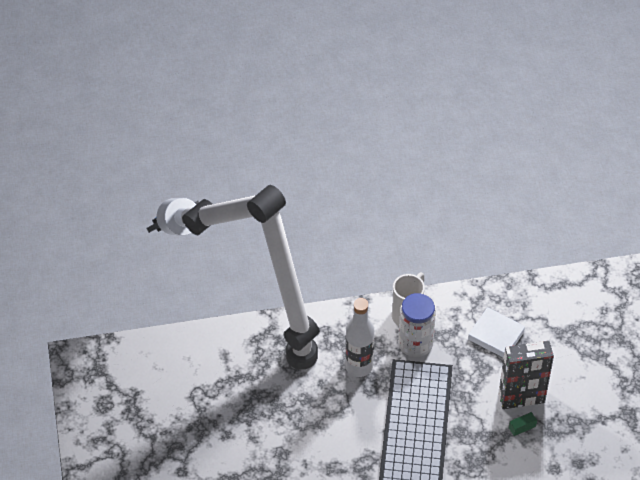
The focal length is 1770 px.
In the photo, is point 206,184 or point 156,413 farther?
point 206,184

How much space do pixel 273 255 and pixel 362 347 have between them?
0.977 feet

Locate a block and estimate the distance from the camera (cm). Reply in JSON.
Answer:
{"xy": [522, 424], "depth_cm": 368.8}

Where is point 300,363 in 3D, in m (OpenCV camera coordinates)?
(-0.042, 0.264, 3.780)

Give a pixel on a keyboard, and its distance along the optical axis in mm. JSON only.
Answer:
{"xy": [416, 421], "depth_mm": 3710}

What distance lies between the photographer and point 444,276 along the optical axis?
490.6cm

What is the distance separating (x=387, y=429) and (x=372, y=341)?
0.611 feet

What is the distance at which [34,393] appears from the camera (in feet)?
15.347

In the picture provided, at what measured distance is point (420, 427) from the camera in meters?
3.698

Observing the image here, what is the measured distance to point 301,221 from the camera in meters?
5.022

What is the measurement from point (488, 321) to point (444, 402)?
0.229 meters

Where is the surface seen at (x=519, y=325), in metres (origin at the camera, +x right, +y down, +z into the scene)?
(0.434, 0.186, 3.847)

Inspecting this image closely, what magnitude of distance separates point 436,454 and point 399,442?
0.081m

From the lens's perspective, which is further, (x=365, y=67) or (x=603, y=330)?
(x=365, y=67)

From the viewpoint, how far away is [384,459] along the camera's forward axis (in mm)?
3655

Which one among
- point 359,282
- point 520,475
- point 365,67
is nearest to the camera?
point 520,475

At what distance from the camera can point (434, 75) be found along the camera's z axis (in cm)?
535.6

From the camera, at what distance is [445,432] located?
3694 mm

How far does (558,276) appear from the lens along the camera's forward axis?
12.967 ft
